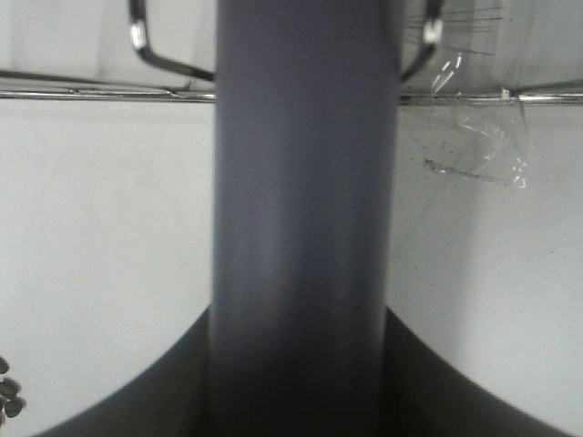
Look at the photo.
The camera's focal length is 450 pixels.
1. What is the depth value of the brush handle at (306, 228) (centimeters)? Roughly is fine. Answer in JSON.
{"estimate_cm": 8}
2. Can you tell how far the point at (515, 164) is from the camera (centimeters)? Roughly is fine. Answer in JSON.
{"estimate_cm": 16}
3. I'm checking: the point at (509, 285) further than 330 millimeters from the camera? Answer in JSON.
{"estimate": false}
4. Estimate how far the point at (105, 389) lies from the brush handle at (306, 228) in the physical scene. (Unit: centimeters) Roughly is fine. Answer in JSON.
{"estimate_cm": 18}
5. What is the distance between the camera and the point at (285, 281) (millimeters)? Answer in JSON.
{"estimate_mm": 80}
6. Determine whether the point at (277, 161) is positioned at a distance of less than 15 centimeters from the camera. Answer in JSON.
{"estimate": true}
